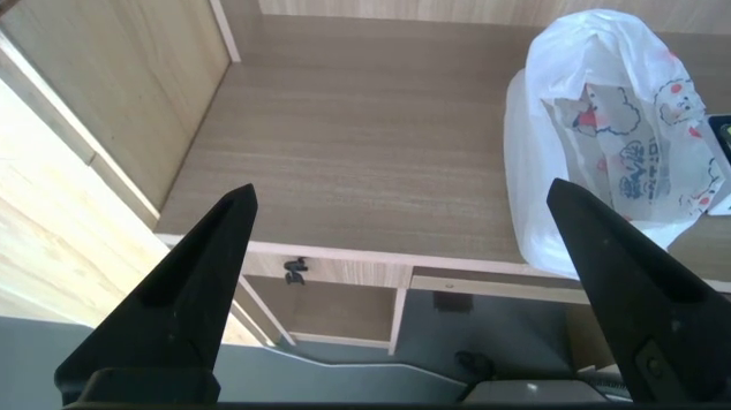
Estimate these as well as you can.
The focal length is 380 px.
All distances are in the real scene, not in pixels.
How far is the point at (x=158, y=174) located from the point at (x=432, y=17)? Reply in plain English. 524 mm
Find the real distance, not the image one, between the point at (x=524, y=206) and the point at (x=19, y=21). Reply in plain English. Roughly 462 mm in a straight line.
The point at (x=158, y=174) is how far from the camera? Reply in plain English. That's 462 mm.
closer to camera: the point at (x=432, y=17) or the point at (x=513, y=341)? Reply in plain English. The point at (x=432, y=17) is in front.
Depth estimate for the point at (x=19, y=21), please. Reply in plain English. Around 284 mm.
The point at (x=524, y=206) vs the point at (x=50, y=119), which is nearer the lens? Reply in plain English. The point at (x=50, y=119) is the nearer one.
Estimate, in the real 3D scene, the distance from the point at (x=50, y=119) to the point at (x=558, y=92). Reply in plain English. That's roughly 597 mm.
Give the depth of the point at (x=558, y=92) relative to the camera. Reply in plain English. It's 549 mm away.
